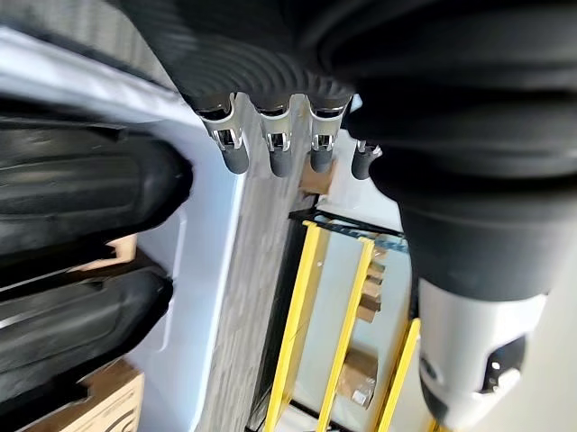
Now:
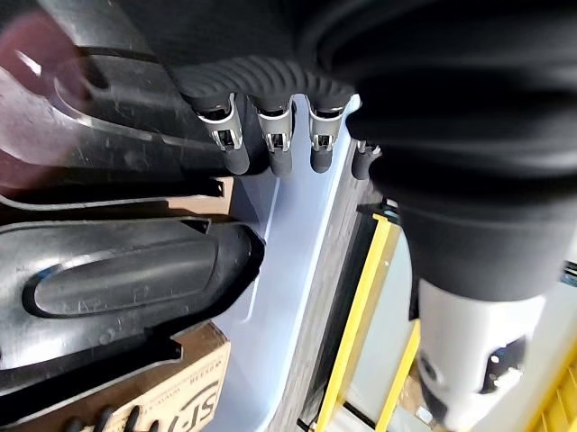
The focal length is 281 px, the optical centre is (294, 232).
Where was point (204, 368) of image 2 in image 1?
[117, 401]
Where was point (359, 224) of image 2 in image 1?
[292, 230]
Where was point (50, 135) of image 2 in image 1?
out of view
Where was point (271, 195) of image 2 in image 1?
[179, 232]
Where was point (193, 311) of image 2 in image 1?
[101, 353]
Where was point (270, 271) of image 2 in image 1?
[184, 301]
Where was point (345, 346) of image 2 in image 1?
[286, 347]
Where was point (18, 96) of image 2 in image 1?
out of view
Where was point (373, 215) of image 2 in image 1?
[303, 221]
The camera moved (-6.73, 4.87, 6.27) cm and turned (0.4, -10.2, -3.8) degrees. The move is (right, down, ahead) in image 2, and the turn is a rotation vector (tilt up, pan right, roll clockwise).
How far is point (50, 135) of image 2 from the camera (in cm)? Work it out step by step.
In image 1: out of view, so can't triangulate
Estimated depth ≈ 20.3 cm
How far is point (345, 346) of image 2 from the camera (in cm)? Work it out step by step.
In image 1: (286, 347)
Lens distortion: small
With the camera's turn undone = (286, 347) rotated by (-0.4, 10.2, 3.8) degrees = (329, 351)
Shift in x = 329 - 345 = -16 px
Pixels from centre = 329 - 294 = 35 px
Depth = (focal length · move right - pixels from centre · move ahead) / shift = (281 · (-6.73) - 35 · 6.27) / (-16) = (-1891.13 - 219.45) / (-16) = -2110.58 / (-16) = 131.9 cm
